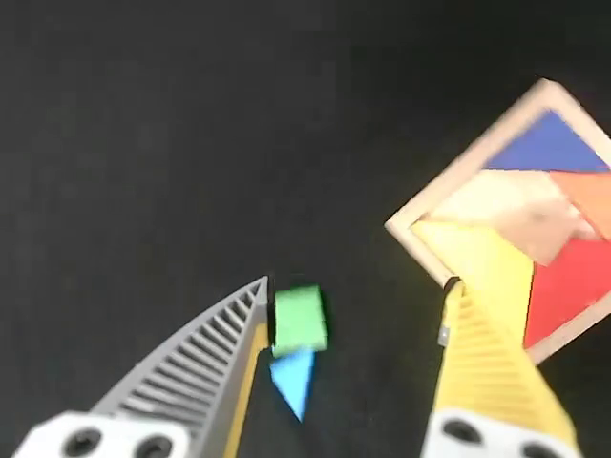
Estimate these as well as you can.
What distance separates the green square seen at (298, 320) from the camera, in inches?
Somewhere near 10.7 inches.

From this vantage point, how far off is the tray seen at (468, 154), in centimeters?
Maybe 25.1 centimeters.

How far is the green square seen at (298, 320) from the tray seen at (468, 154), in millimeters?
Just about 142 millimeters.

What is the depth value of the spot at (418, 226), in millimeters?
Roughly 259 millimeters.

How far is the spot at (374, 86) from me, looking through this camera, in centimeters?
About 25.7 centimeters.

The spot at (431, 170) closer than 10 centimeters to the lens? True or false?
False

